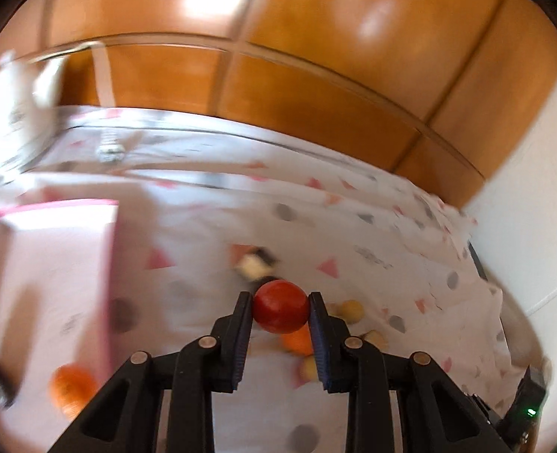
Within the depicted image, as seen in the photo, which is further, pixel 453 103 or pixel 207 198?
pixel 453 103

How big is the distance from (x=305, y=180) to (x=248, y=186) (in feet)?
0.36

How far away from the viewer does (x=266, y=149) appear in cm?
34.7

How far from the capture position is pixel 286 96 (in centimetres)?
32.6

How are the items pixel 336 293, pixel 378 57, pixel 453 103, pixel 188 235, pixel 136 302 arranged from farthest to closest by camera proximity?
pixel 453 103 → pixel 378 57 → pixel 336 293 → pixel 188 235 → pixel 136 302

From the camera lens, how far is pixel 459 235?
0.45m

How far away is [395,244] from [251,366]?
11.22 inches

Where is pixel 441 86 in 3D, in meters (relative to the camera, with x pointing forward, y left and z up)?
(0.292, -0.308, 0.272)

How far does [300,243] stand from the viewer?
0.27m

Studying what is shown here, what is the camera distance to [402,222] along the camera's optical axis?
1.169 ft

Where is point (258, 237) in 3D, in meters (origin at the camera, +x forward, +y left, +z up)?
(0.251, 0.022, -0.012)

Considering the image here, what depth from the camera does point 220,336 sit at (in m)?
0.08

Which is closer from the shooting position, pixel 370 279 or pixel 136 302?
pixel 136 302

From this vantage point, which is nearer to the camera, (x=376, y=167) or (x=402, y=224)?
(x=402, y=224)

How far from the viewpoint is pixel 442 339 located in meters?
0.25

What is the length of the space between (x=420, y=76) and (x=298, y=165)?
0.29 meters

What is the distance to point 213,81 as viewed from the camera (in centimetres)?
29.3

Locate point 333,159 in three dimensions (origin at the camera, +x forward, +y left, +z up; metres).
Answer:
(0.402, -0.101, 0.123)

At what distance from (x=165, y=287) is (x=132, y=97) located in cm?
32.0

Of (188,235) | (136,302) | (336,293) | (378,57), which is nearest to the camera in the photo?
(136,302)

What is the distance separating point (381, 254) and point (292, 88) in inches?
11.41

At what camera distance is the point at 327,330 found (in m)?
0.08

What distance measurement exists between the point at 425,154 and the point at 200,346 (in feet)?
1.77
